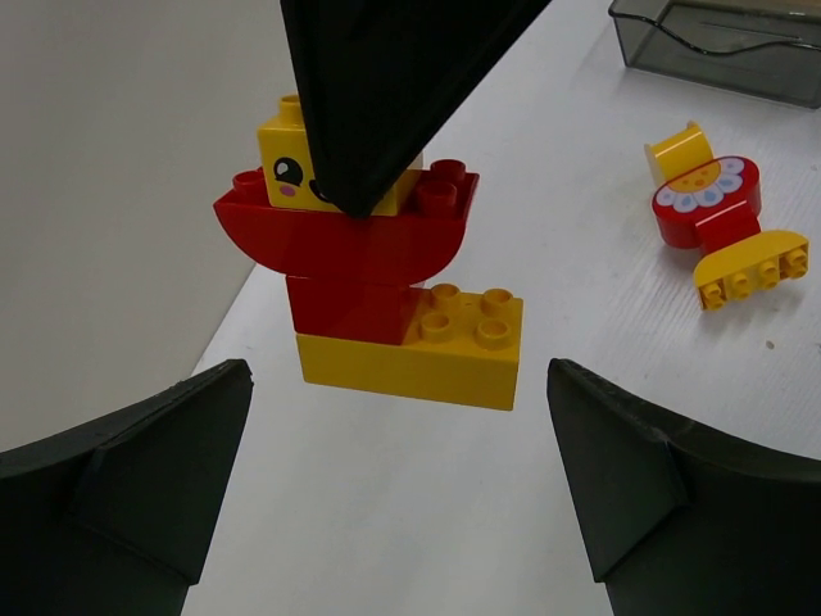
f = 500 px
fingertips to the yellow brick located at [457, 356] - 22 mm
